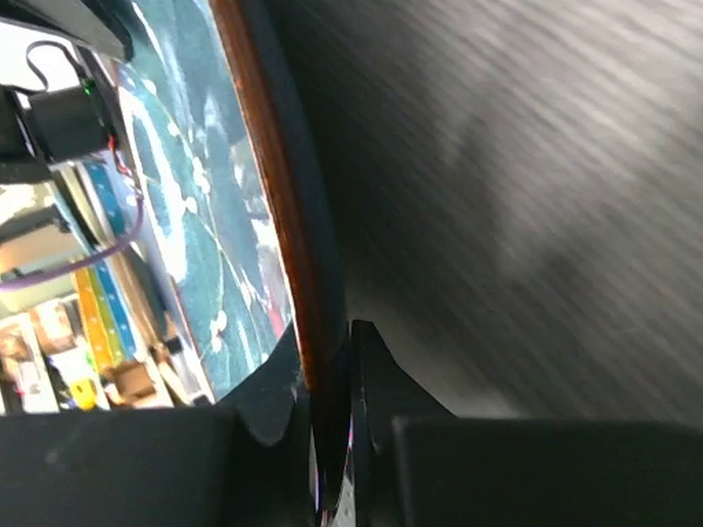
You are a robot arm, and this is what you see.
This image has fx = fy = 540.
How far is point (14,19) from me, looking through this camera (centimetres)? Spell it out. Answer: twenty-one centimetres
How far away does point (95,507) sit from the point where this was shot (centimetres)? Spell it out. Answer: three centimetres
Estimate the distance from the camera to point (272,358). [centimetres] Spell it out. Answer: eleven centimetres
What's the depth to point (41,387) (centimetres)? Spell it out. Answer: three hundred thirty-eight centimetres
Which of point (328,463) and point (488,4) is at the greater distance from the camera? Answer: point (328,463)
Let me know whether point (670,298) is farther from the camera than 4 centimetres. (yes/no) Answer: yes
Please determine how far apart point (41,387) and point (14,19) are. [centimetres] Spell it out. Answer: three hundred seventy-seven centimetres
